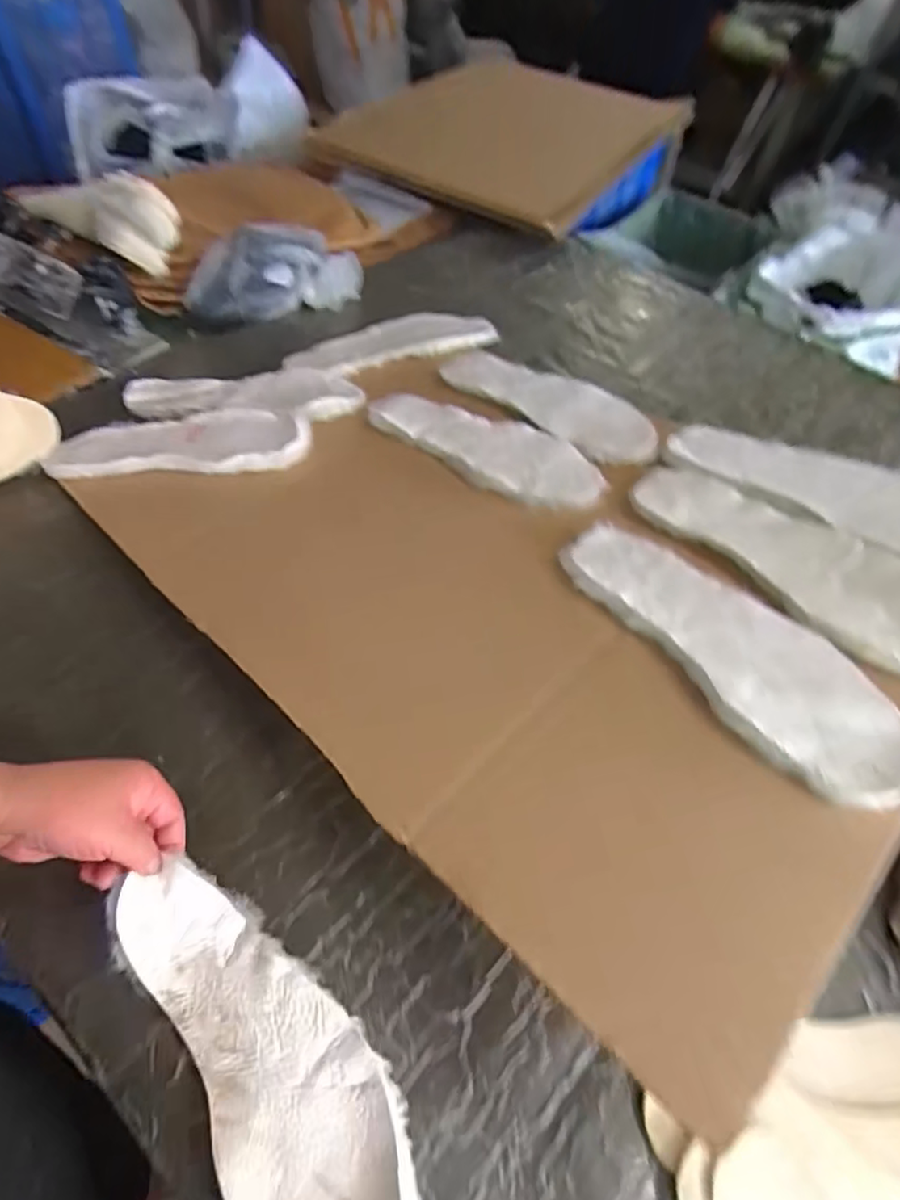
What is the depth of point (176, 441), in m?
0.66
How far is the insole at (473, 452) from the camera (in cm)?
64.7
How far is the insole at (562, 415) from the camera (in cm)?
68.4
